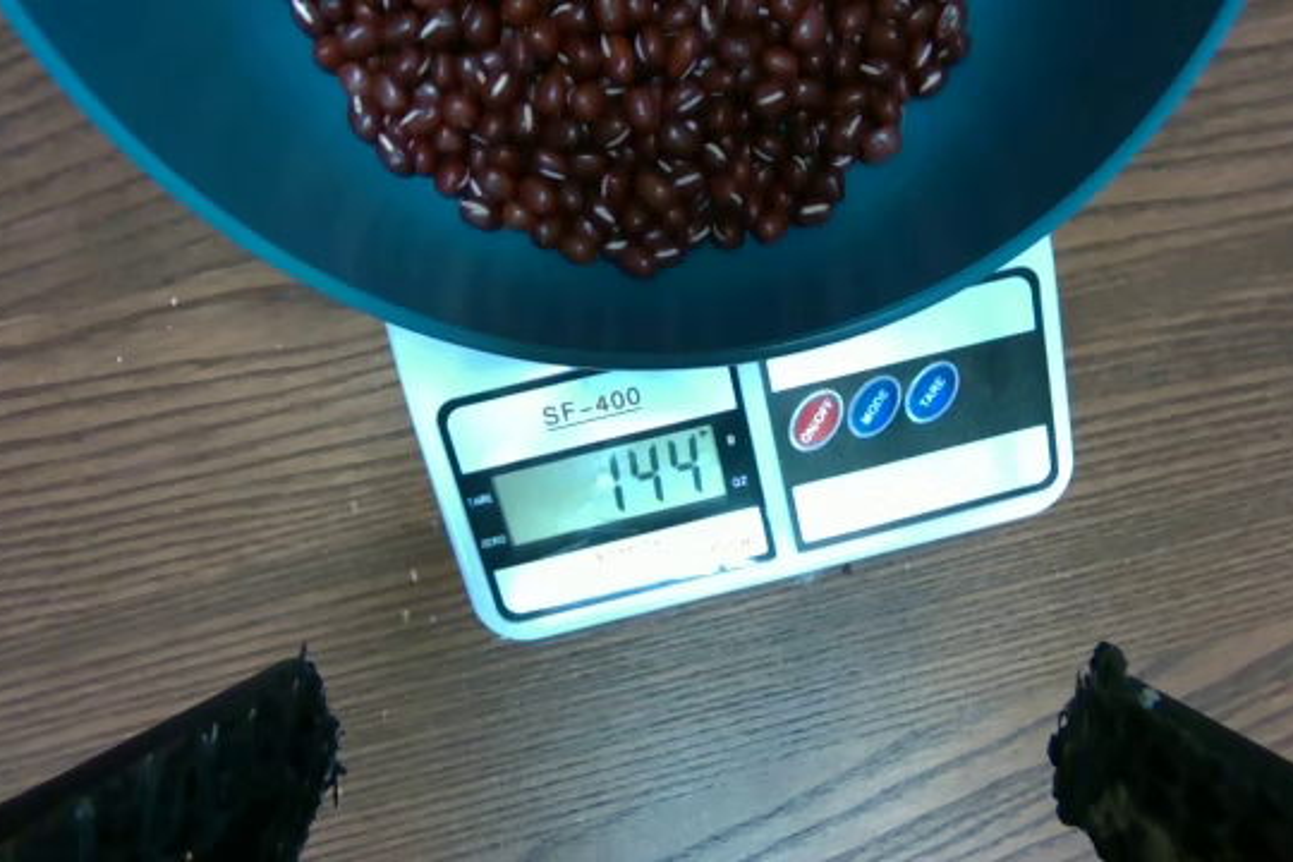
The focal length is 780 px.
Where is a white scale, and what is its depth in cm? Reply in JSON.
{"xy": [650, 489], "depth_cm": 18.4}
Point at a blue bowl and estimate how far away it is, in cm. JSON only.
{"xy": [192, 73], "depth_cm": 10.9}
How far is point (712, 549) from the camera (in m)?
0.19
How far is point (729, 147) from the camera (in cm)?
14.8
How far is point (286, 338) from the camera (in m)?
0.19
